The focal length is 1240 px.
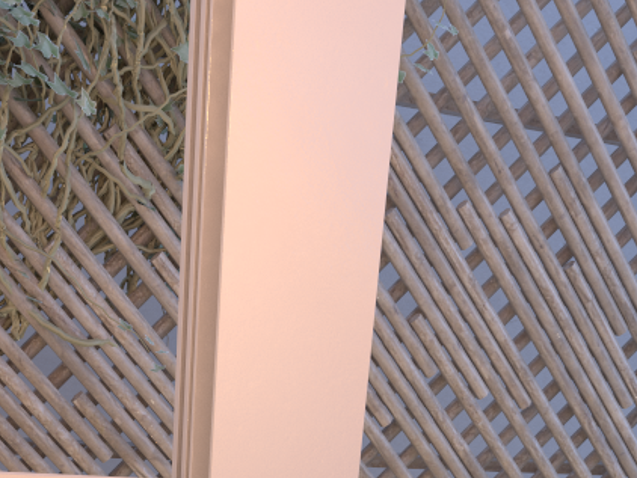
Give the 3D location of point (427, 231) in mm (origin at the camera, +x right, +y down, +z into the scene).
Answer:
(246, -14, 3095)

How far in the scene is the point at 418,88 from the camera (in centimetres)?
307

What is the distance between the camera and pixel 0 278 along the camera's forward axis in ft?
8.77

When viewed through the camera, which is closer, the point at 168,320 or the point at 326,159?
the point at 326,159

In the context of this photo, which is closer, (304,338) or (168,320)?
(304,338)

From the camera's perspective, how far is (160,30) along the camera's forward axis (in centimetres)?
282

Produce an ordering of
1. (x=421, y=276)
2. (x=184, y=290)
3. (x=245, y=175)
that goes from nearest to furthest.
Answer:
(x=245, y=175)
(x=184, y=290)
(x=421, y=276)

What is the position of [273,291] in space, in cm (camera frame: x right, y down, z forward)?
(-4, 4, 123)

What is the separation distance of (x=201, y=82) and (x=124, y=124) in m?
1.49

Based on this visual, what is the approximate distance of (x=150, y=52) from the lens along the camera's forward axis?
2817 millimetres

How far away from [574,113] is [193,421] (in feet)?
7.04

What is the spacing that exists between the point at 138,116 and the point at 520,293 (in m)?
0.97

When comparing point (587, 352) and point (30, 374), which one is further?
point (587, 352)

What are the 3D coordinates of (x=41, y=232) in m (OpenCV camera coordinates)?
(-0.55, -0.01, 2.75)

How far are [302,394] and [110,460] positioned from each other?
306 centimetres

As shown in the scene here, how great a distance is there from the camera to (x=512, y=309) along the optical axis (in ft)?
10.7

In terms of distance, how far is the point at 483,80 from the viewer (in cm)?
315

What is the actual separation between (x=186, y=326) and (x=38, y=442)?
148 centimetres

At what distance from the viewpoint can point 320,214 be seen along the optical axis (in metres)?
1.24

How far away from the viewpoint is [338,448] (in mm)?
1245

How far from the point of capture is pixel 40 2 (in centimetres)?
272

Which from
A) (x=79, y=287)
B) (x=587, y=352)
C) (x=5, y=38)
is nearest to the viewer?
(x=79, y=287)

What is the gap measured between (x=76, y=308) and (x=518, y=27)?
1198mm
